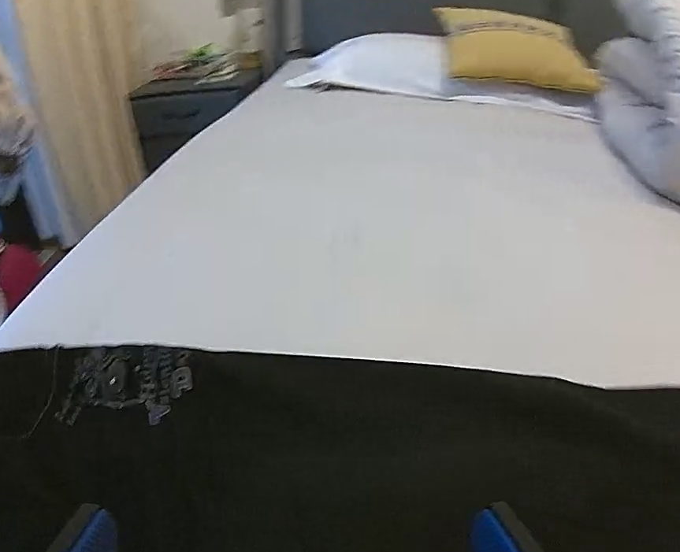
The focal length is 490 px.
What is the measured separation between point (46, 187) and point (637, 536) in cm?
197.2

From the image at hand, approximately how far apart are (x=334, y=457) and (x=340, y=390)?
51 mm

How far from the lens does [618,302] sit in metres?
0.40

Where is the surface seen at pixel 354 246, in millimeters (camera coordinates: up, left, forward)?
(29, -15, 467)

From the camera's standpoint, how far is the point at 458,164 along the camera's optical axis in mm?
675

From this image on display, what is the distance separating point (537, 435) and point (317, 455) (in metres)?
0.14

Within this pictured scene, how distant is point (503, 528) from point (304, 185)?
1.768ft

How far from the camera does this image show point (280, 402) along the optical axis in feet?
0.97

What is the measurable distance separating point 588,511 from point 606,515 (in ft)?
0.04

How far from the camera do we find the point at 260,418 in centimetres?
28.8

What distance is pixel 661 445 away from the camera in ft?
0.86

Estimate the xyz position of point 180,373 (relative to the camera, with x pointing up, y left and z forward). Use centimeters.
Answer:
(-6.6, 11.1, 31.6)

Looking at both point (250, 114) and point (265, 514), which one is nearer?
point (265, 514)

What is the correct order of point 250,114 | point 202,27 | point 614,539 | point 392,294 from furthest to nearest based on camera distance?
point 202,27, point 250,114, point 392,294, point 614,539

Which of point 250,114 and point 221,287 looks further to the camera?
point 250,114

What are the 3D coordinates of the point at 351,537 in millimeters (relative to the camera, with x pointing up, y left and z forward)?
(-132, -9, 221)

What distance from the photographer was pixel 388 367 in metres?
0.32

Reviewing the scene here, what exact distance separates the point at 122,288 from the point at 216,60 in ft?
6.13

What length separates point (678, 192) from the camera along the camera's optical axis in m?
0.66

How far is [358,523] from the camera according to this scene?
0.23 m

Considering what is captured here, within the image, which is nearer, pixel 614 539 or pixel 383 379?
pixel 614 539

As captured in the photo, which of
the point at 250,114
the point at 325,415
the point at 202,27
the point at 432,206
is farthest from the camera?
the point at 202,27

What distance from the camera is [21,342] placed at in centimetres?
34.8
